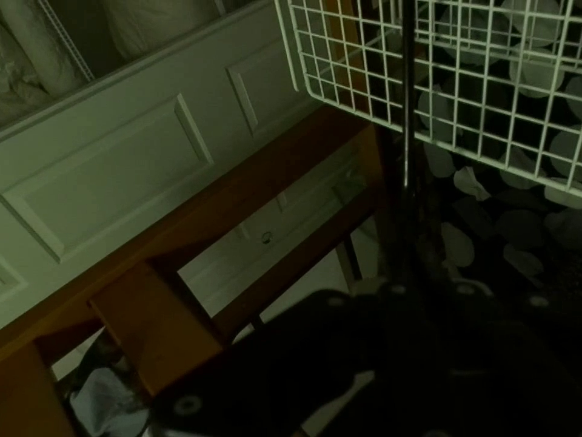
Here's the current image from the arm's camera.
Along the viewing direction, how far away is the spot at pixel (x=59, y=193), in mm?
1327 millimetres
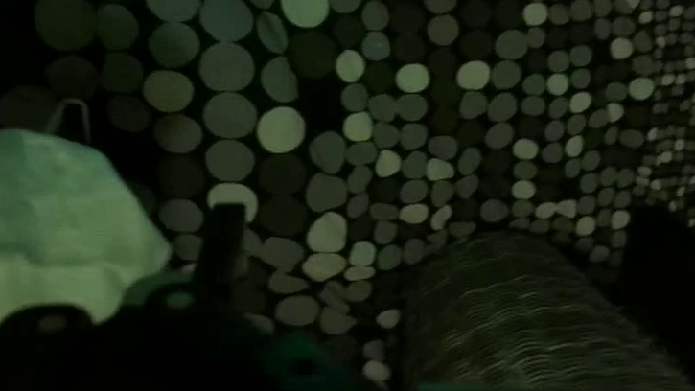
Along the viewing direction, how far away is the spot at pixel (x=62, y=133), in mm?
602 millimetres
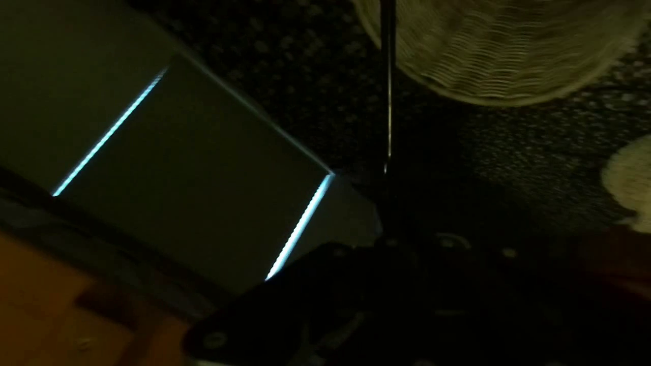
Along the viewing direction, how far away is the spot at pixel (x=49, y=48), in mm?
1152 millimetres
